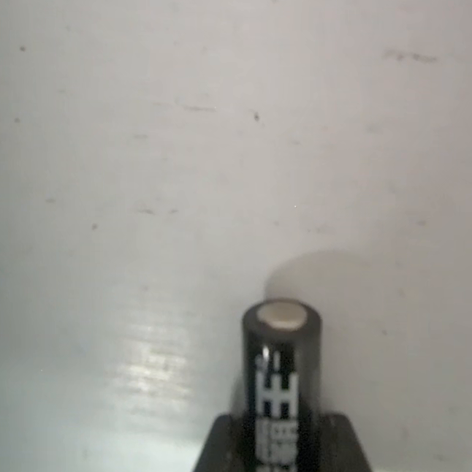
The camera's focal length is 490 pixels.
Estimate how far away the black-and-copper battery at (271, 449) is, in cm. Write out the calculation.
Actual size ~ 1.3 cm
Endpoints: (242, 449), (318, 450)
Size in pixels = sqrt((318 - 242)**2 + (450 - 449)**2) = 76 px
Depth = focal length * actual size / size in pixels = 490 * 1.3 / 76 = 8.4 cm
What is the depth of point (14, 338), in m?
0.096
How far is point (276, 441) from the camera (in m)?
0.082
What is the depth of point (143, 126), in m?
0.084
